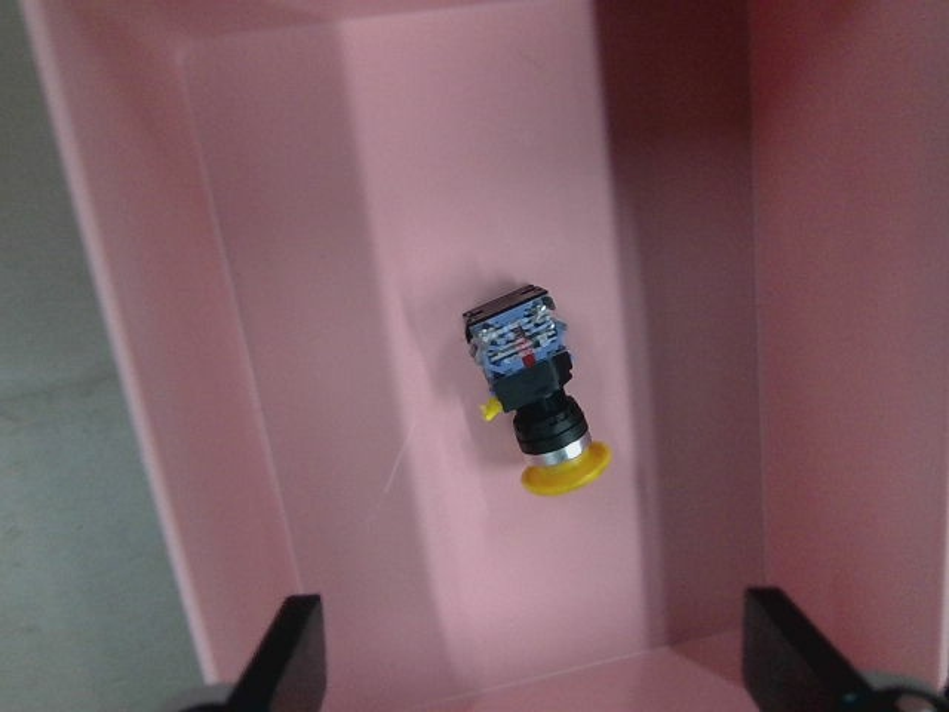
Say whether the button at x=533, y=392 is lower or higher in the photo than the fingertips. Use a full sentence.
In the photo, the button at x=533, y=392 appears higher than the fingertips.

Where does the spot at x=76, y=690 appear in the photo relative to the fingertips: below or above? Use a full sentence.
In the photo, the spot at x=76, y=690 is below the fingertips.

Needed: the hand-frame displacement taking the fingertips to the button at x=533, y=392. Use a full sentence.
The fingertips will meet the button at x=533, y=392 after a gripper-frame move of 0.8 cm right, 3.4 cm up and 10.8 cm forward.

